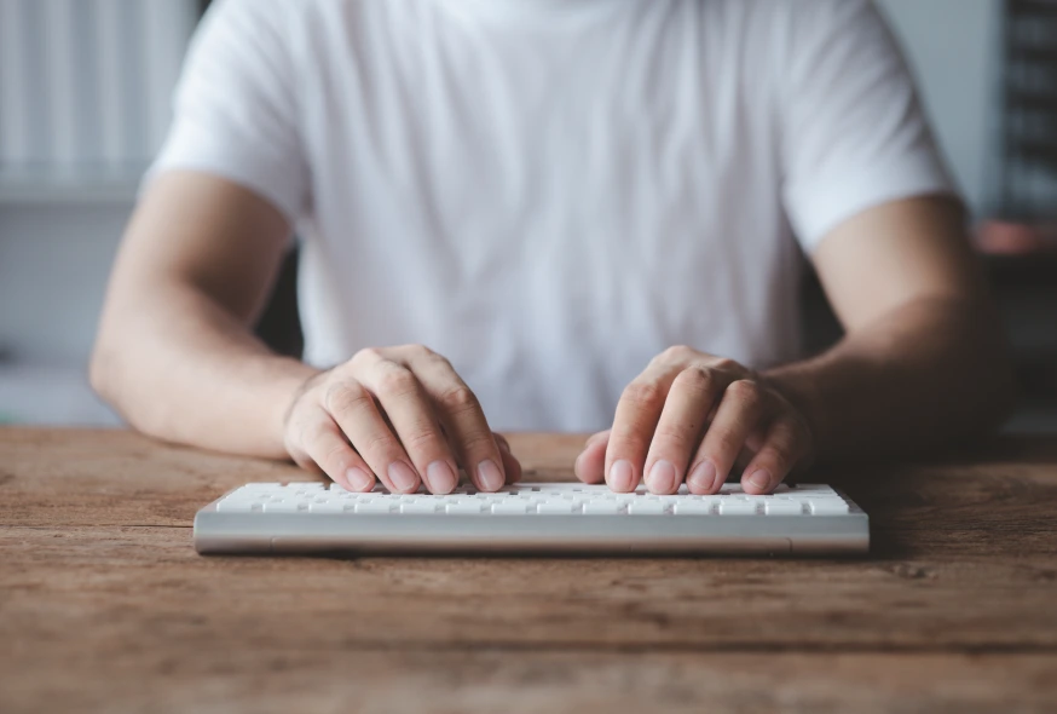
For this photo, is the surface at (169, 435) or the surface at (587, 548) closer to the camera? the surface at (587, 548)
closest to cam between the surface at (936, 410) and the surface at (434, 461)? the surface at (434, 461)
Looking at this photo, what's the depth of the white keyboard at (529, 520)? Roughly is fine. 604 millimetres
